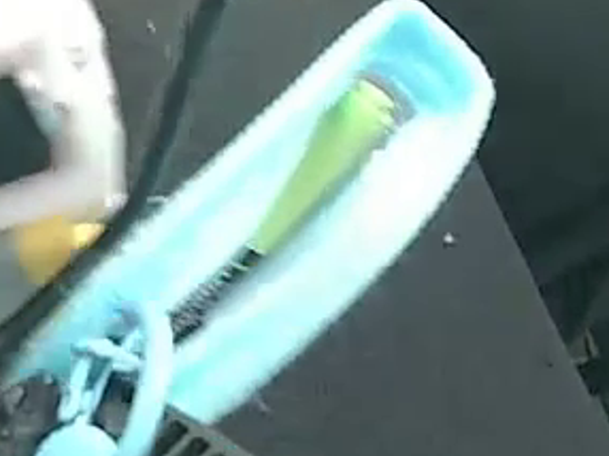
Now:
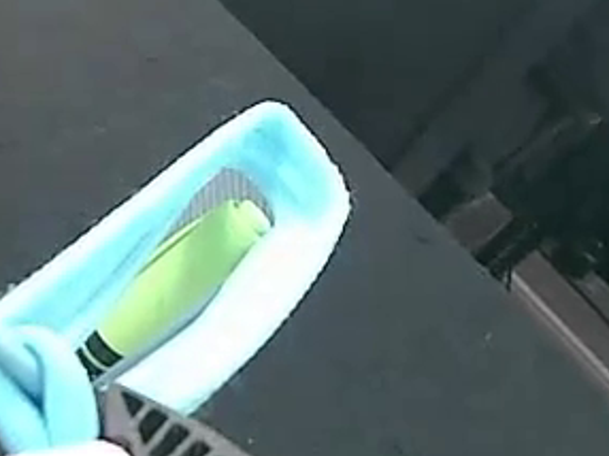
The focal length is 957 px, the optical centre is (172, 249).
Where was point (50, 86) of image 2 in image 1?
[255, 75]
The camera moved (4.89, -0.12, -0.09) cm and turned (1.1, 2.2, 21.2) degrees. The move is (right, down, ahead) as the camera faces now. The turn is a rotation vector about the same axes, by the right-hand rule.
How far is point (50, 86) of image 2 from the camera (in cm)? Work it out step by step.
In image 1: (255, 75)
Lens distortion: small
Corrected for the turn = (255, 75) rotated by (-1.1, -2.2, -21.2) degrees = (154, 82)
Shift in x = 154 - 50 = 104 px
Pixels from centre = 154 - 172 = -18 px
Depth = (focal length * move right - pixels from centre * move ahead) / shift = (957 * 4.89 - (-18) * (-0.09)) / 104 = (4679.73 - 1.62) / 104 = 4678.11 / 104 = 45.0 cm
